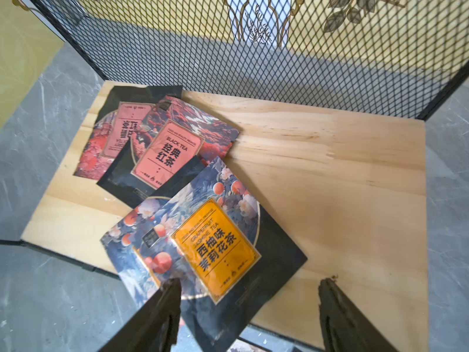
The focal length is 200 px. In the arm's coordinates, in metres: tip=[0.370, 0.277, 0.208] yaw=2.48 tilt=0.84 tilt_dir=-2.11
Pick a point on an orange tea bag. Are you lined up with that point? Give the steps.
Orange tea bag: pixel (217, 240)
Spot straight below the gripper: (252, 283)
Gap right in the image ≈ -0.023 m
Gap up in the image ≈ 0.023 m
Image right, in the arm's axes = (cos(yaw), sin(yaw)) = (cos(2.48), sin(2.48)) = (-0.789, 0.614)
Image up, in the arm's axes = (-sin(yaw), cos(yaw)) = (-0.614, -0.789)
Move = gap right · image right + gap up · image up = -0.023 · (-0.789, 0.614) + 0.023 · (-0.614, -0.789) = (0.004, -0.032) m
Goal = tip + move = (0.370, 0.277) + (0.004, -0.032) = (0.374, 0.245) m
Distance to move = √(0.004² + (-0.032)²) = 0.032 m
Lined up (within 0.02 m)? 0.032 ≥ 0.02, so no
